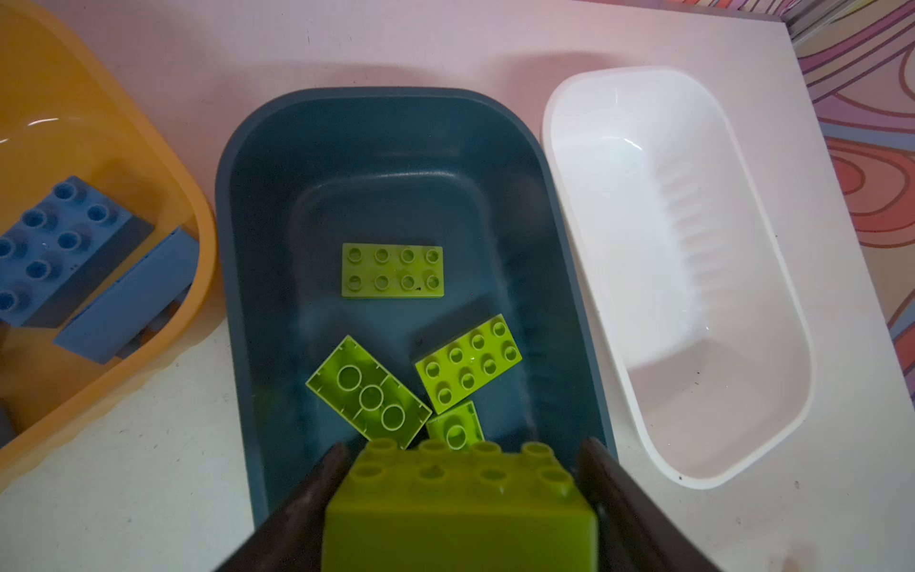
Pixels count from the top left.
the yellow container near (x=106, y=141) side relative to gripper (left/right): Left
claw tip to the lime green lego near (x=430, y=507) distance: 2.9 centimeters
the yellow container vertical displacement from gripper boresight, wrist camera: Up by 7.3 centimeters
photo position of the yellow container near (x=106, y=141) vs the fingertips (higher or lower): Higher
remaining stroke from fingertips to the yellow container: 13.0 centimeters
